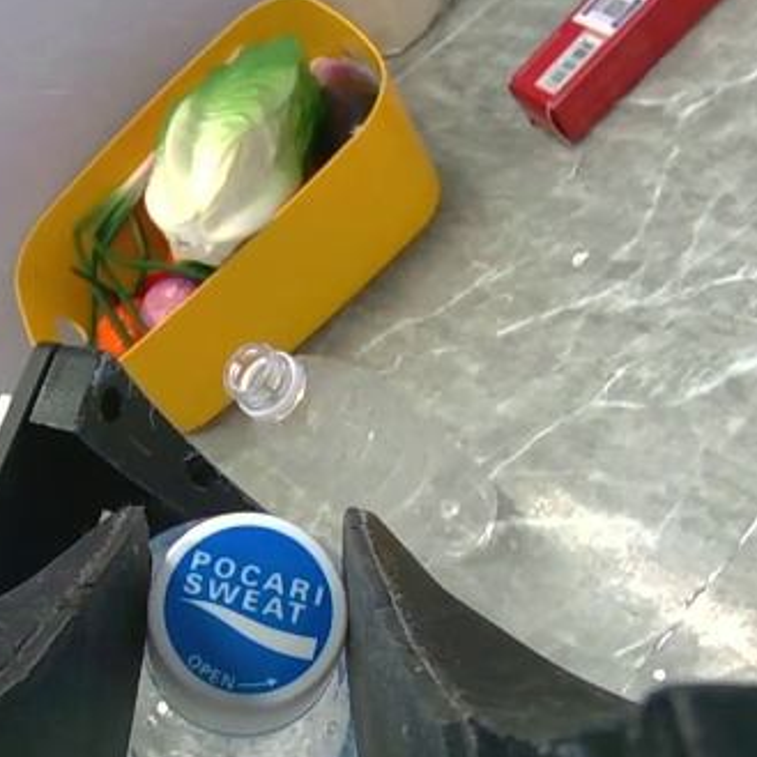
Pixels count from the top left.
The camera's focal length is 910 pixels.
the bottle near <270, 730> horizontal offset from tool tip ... Right: 5 millimeters
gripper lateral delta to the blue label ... Right: 2 millimeters
